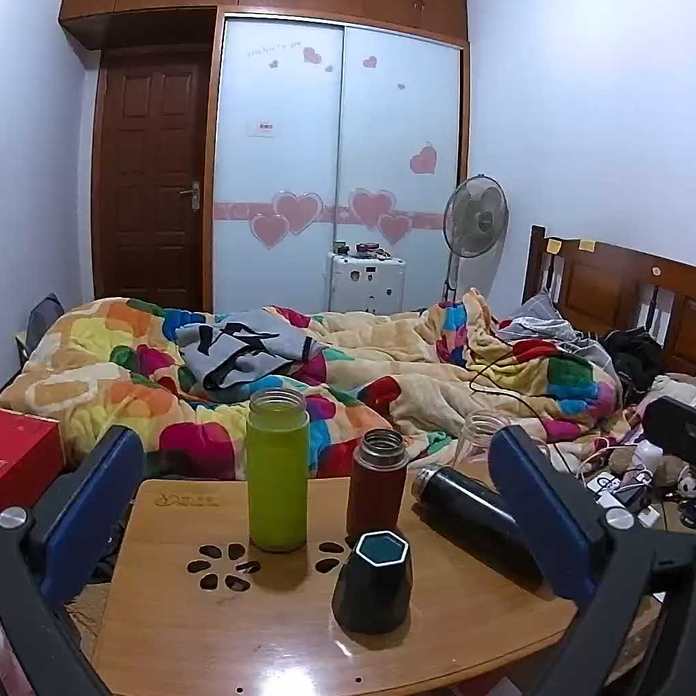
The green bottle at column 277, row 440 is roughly 6.1 centimeters across.
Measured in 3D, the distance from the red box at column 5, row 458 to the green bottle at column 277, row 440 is 44.4 centimeters.
